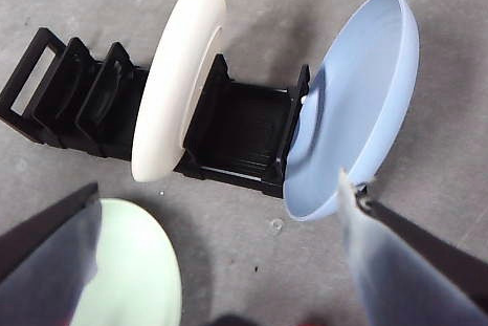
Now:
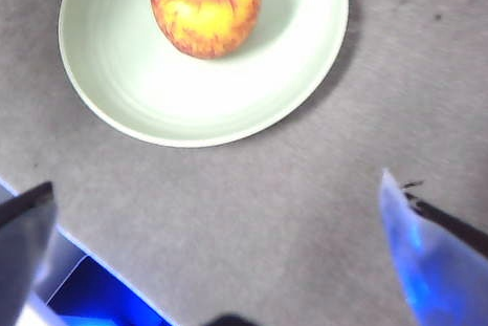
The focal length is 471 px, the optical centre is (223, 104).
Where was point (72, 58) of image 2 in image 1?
out of view
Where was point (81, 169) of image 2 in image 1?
out of view
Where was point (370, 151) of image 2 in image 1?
out of view
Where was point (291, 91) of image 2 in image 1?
out of view
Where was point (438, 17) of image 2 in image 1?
[256, 269]
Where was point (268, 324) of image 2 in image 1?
out of view
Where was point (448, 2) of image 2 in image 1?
[261, 254]
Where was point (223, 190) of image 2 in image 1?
out of view
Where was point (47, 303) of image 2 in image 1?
on the gripper
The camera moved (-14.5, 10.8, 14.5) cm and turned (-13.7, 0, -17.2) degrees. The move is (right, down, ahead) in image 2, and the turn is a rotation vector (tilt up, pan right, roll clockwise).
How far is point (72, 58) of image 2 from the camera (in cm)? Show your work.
In image 1: out of view, so can't triangulate
Depth by eye ≈ 32.0 cm
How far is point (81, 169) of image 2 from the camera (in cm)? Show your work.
In image 1: out of view, so can't triangulate
Depth by eye ≈ 31.8 cm
